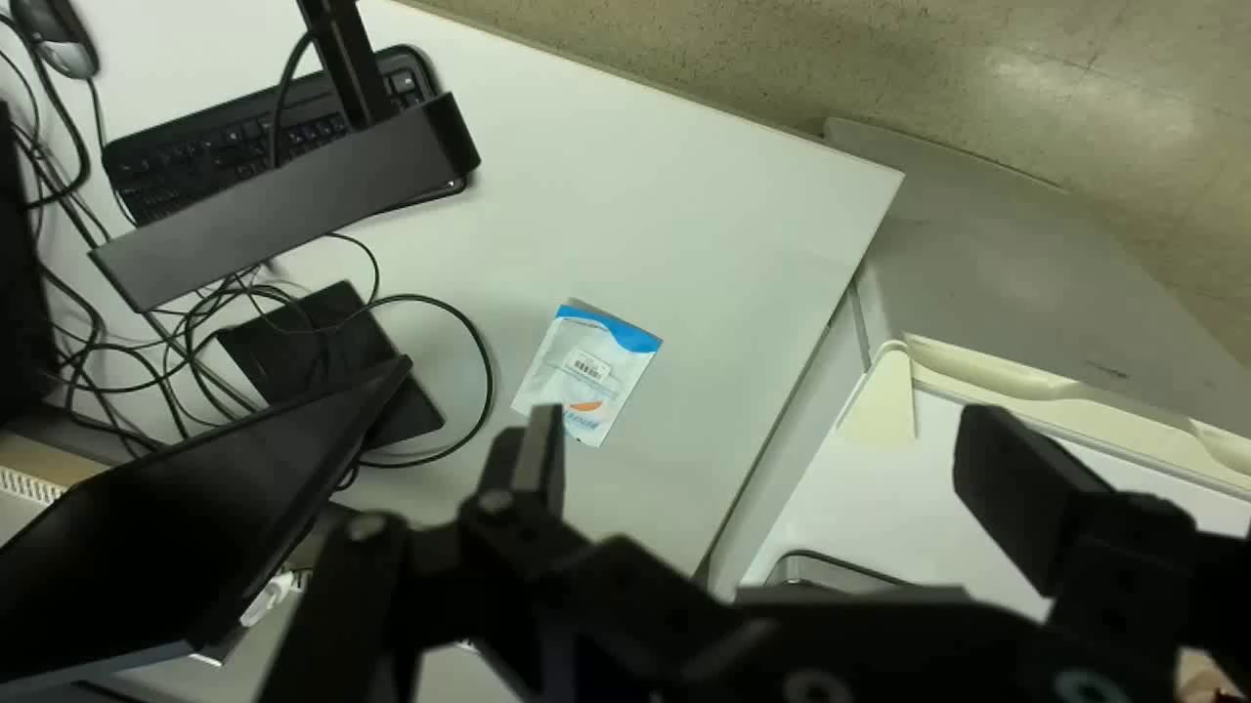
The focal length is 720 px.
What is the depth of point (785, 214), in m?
0.771
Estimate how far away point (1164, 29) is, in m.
1.261
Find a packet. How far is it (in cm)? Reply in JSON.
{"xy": [588, 376], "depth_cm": 93.6}
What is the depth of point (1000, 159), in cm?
142.0
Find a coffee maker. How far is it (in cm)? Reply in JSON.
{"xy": [827, 567], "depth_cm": 82.0}
